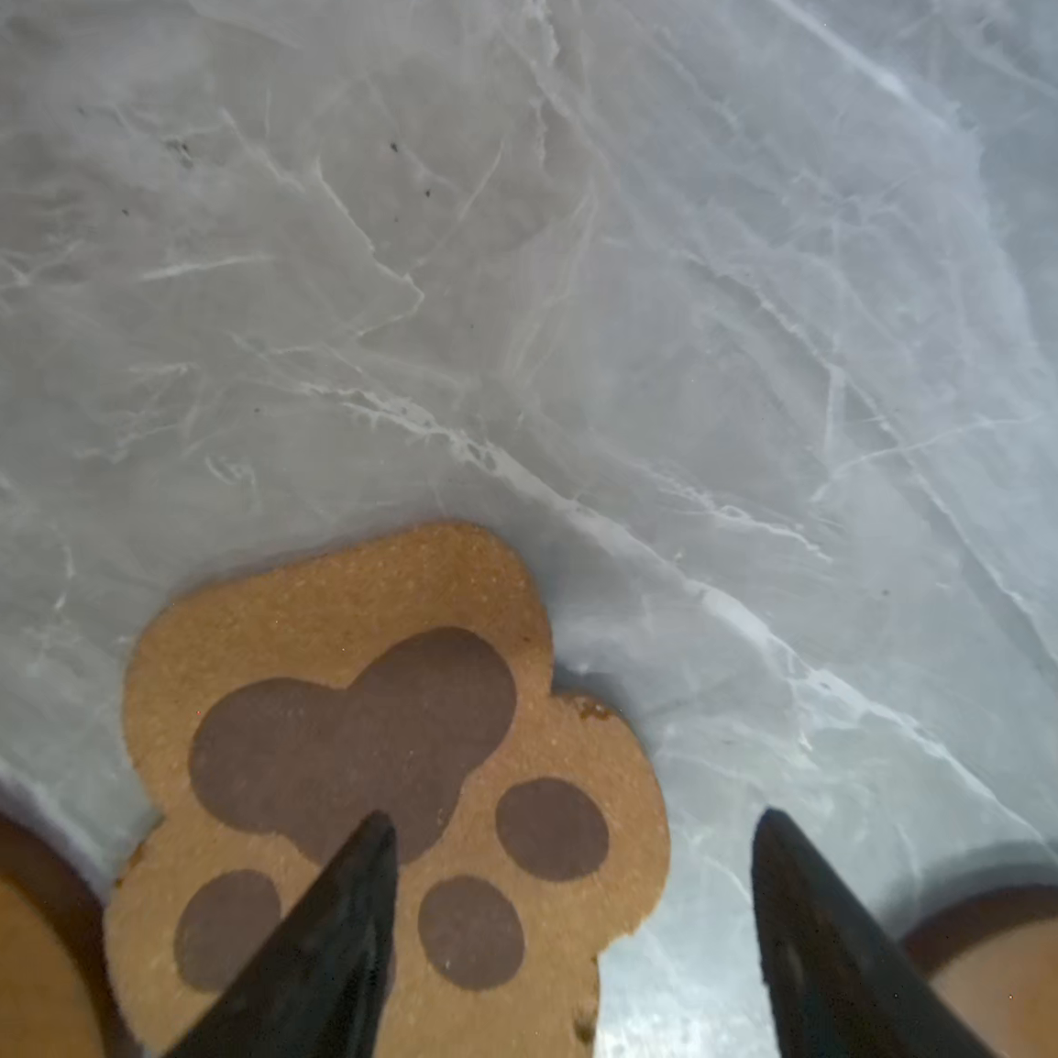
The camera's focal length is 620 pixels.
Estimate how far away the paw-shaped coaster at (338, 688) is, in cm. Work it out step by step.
Real size ≈ 10.9 cm
Opposite edges: (143, 779), (662, 799)
Size in pixels = sqrt((662 - 143)^2 + (799 - 779)^2) = 519 px
Depth = focal length * real size / size in pixels = 620 * 10.9 / 519 = 13.0 cm
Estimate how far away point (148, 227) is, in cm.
13.6
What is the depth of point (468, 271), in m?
0.14
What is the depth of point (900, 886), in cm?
14.2
